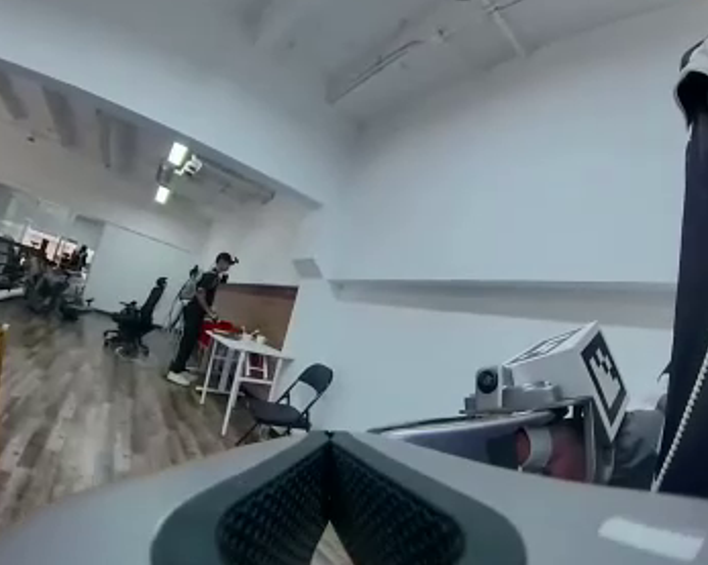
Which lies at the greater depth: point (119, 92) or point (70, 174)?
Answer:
Point (70, 174).
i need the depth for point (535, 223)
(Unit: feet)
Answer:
4.8 ft.
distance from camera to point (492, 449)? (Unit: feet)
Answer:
0.5 ft.
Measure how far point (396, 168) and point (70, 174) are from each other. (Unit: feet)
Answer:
22.0 ft.
